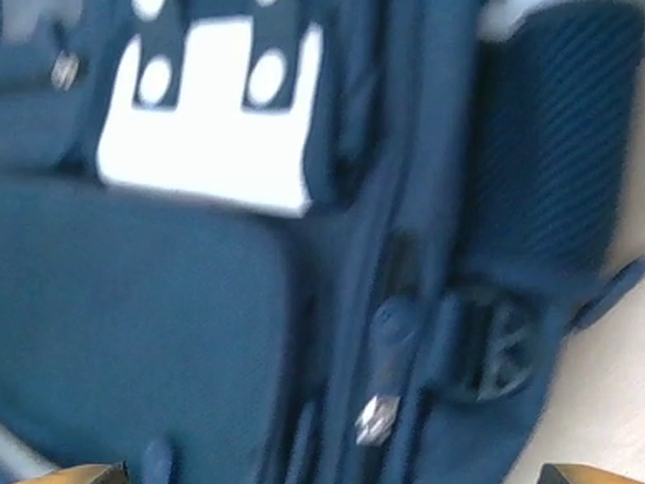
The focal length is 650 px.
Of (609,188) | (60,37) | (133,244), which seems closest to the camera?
(609,188)

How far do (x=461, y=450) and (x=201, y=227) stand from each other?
11.1 centimetres

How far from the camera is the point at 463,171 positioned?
185mm

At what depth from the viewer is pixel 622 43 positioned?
0.16m

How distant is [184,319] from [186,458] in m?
0.05

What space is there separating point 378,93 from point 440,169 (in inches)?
1.31

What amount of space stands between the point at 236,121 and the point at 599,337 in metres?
0.14

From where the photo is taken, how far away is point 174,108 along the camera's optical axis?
24.4 cm

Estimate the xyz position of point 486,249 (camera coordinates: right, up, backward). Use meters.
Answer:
(0.045, -0.002, -0.179)

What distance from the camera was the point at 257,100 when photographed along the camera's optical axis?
0.22m

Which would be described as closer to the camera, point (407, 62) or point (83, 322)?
point (407, 62)

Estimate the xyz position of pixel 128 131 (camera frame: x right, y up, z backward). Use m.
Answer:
(-0.077, 0.043, -0.259)

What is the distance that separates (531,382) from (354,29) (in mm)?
114

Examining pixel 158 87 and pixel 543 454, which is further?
pixel 158 87

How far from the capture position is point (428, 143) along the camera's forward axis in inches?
7.18

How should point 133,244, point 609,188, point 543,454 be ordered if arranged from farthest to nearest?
1. point 133,244
2. point 543,454
3. point 609,188

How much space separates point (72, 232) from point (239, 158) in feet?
0.31

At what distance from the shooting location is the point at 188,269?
0.23 m

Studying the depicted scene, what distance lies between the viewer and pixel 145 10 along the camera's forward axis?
0.858 ft

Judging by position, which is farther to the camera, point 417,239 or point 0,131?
point 0,131

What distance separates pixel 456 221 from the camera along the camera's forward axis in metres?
0.18

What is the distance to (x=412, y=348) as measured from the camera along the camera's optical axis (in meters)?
0.18

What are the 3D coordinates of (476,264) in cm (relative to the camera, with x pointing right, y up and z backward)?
(4.3, -0.6, -18.0)
